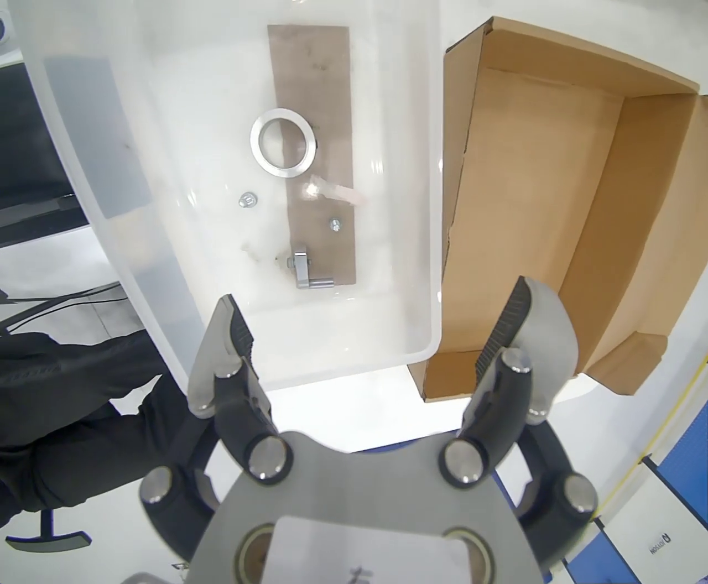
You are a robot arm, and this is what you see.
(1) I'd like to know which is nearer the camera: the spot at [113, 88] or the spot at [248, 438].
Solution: spot at [248, 438]
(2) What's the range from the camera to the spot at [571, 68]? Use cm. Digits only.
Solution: 19.1
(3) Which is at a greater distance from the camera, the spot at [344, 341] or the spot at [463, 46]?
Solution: spot at [344, 341]
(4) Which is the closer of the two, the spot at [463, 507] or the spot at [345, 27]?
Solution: spot at [463, 507]
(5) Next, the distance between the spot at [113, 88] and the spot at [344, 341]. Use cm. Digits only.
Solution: 30.1
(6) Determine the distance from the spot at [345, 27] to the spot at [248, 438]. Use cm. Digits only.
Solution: 25.9
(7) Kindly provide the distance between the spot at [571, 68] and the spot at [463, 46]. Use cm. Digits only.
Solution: 9.2
